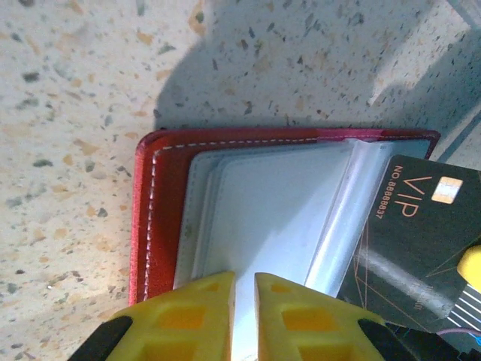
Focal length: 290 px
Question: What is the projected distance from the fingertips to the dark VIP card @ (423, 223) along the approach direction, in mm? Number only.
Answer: 39

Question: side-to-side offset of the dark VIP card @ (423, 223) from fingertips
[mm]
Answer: 78 to the right

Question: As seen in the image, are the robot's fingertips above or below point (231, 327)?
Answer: above

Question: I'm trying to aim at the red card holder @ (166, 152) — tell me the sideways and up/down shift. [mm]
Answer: 17 to the left and 50 up

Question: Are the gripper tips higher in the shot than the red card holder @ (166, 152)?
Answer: no

